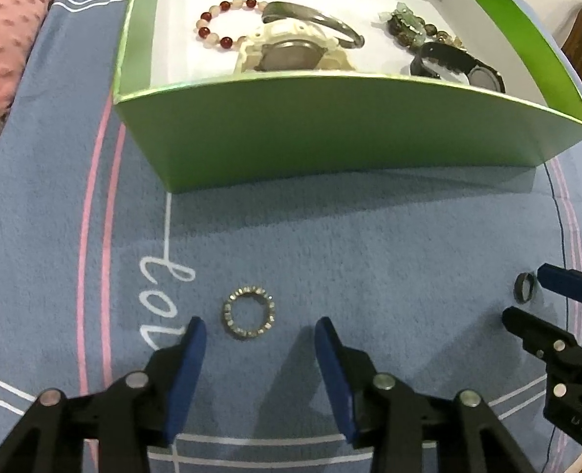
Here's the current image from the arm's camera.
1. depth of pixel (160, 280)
Close to 12.0 cm.
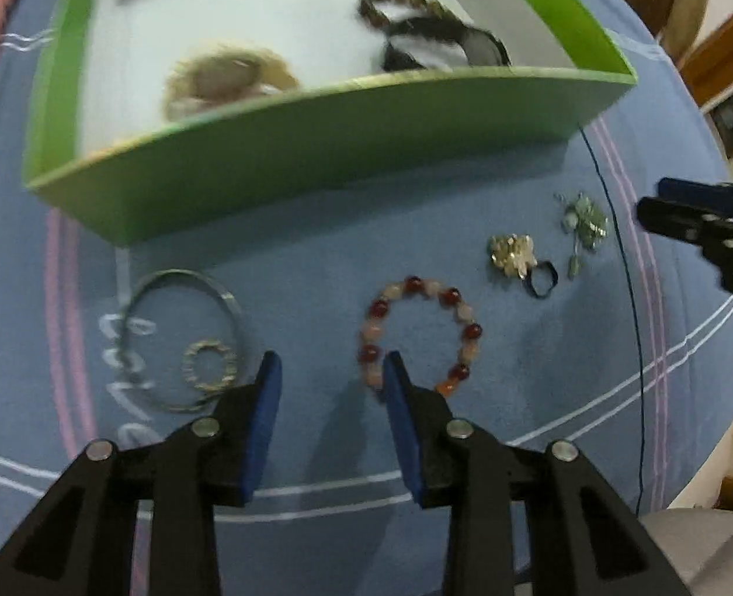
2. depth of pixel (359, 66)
Close to 16.6 cm.
